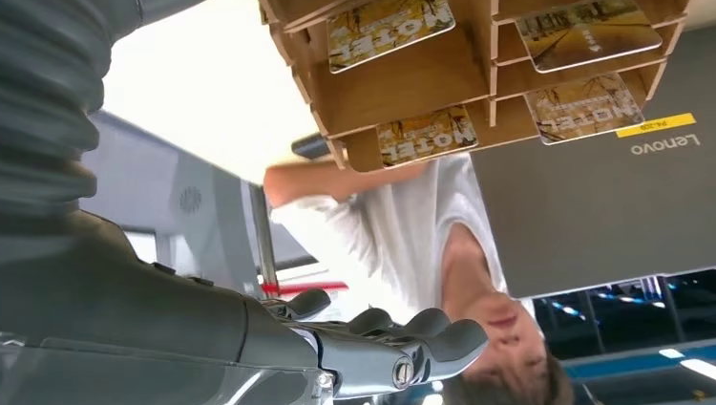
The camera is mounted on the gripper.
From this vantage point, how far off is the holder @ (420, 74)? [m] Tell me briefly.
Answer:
Along the camera's viewing axis, the holder @ (420, 74) is 0.233 m out.
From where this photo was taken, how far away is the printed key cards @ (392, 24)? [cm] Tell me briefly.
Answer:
The estimated depth of the printed key cards @ (392, 24) from the camera is 16.7 cm.
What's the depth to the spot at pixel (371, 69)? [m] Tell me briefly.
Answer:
From where the picture was taken, the spot at pixel (371, 69) is about 0.241 m away.
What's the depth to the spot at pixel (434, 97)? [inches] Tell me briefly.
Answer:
Along the camera's viewing axis, the spot at pixel (434, 97) is 8.9 in out.
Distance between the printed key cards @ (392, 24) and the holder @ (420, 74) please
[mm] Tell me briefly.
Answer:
As the crow flies, the printed key cards @ (392, 24) to the holder @ (420, 74) is 70 mm.
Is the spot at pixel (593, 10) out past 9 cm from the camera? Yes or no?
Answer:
Yes
